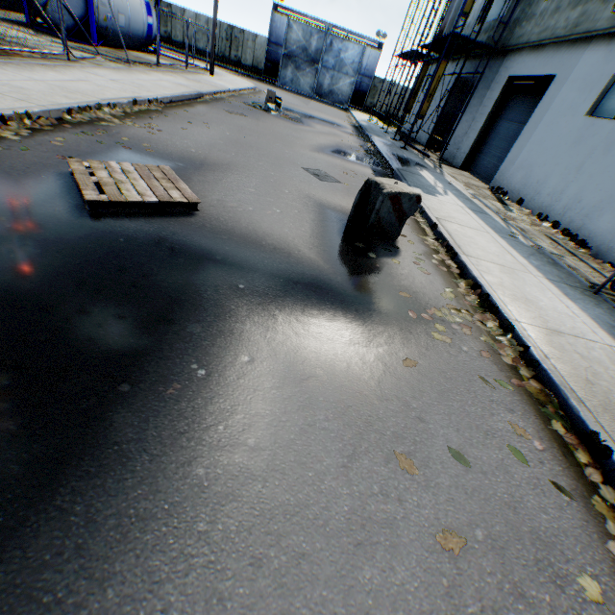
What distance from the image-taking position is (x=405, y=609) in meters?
1.52

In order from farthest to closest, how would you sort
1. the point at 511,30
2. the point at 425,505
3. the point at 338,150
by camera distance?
the point at 511,30 → the point at 338,150 → the point at 425,505

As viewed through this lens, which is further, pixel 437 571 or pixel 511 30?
pixel 511 30

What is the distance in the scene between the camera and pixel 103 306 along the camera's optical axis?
2512 mm

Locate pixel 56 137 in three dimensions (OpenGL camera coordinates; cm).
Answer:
(-407, 275, -498)

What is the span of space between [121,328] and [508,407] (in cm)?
345

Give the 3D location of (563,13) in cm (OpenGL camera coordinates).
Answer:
(909, 1042, -1091)

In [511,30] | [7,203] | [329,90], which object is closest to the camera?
[7,203]

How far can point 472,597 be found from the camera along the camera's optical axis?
163 cm

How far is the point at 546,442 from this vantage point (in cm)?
266

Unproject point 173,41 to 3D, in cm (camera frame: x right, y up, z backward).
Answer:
(-1400, 2776, -3212)

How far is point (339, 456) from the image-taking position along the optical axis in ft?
6.72

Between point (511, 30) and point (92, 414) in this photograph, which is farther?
point (511, 30)

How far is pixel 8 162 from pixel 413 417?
18.5 feet

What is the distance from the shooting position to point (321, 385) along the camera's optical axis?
248 cm

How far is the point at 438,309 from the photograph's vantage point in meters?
3.99

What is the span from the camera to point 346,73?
32.9 metres

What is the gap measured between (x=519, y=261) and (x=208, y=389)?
6.26 metres

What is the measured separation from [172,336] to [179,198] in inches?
96.2

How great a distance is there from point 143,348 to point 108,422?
0.61m

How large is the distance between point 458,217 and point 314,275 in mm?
5373

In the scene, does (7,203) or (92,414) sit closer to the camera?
(92,414)

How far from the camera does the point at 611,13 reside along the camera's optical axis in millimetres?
8961
